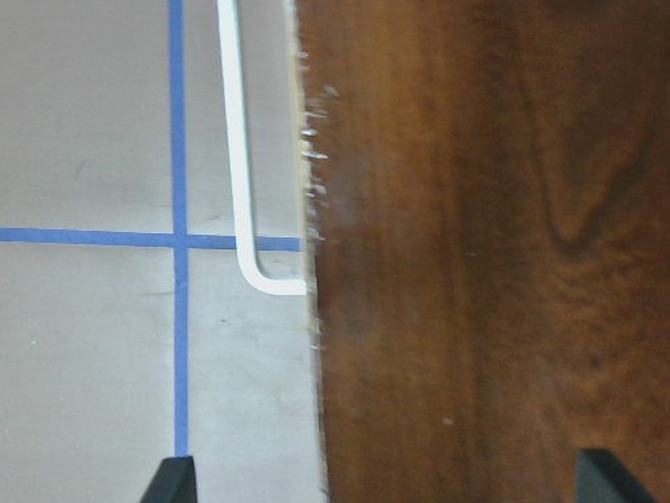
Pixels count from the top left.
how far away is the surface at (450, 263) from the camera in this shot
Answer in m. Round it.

Maybe 0.24 metres.

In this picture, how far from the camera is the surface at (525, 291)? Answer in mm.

244 millimetres or so.

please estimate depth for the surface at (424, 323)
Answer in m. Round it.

0.24 metres, roughly.

